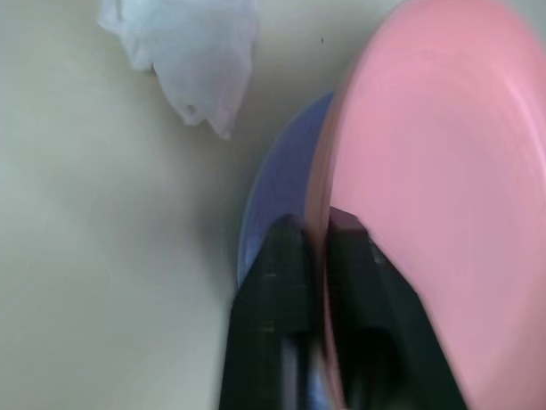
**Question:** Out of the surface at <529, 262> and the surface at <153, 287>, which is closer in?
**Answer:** The surface at <153, 287>

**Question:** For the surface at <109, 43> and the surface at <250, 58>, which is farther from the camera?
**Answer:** The surface at <250, 58>

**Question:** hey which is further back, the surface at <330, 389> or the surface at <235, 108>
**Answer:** The surface at <235, 108>

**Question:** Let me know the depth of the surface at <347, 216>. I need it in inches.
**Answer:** 3.3 inches

